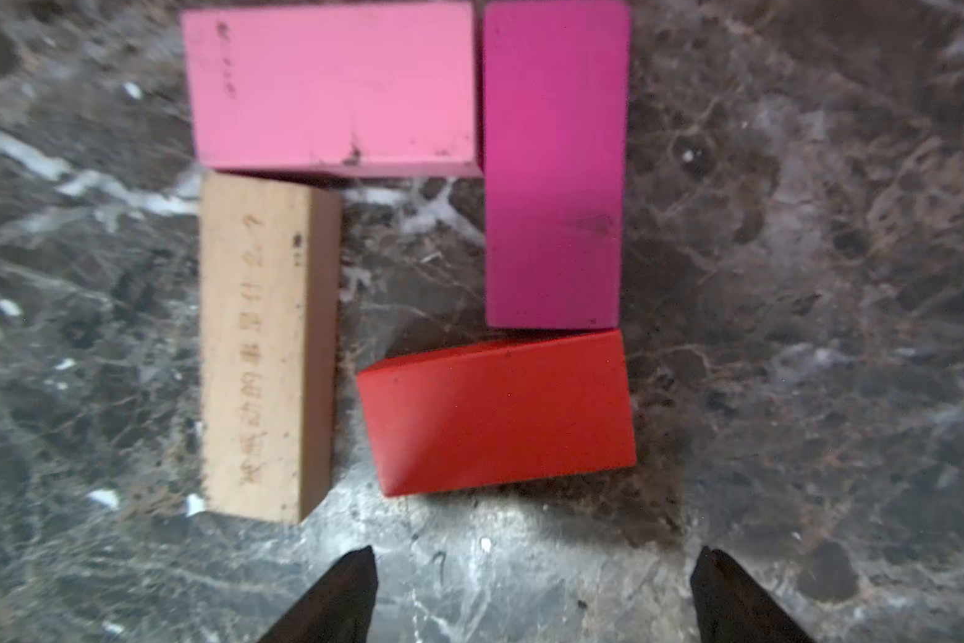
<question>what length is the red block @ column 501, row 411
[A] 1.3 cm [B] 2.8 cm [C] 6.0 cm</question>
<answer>[C]</answer>
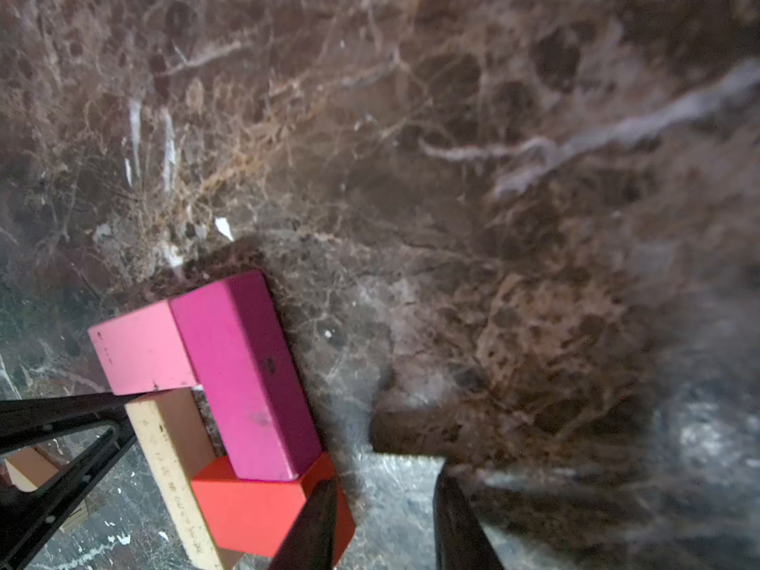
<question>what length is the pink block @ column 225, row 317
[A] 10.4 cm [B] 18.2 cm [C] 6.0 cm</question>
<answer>[C]</answer>
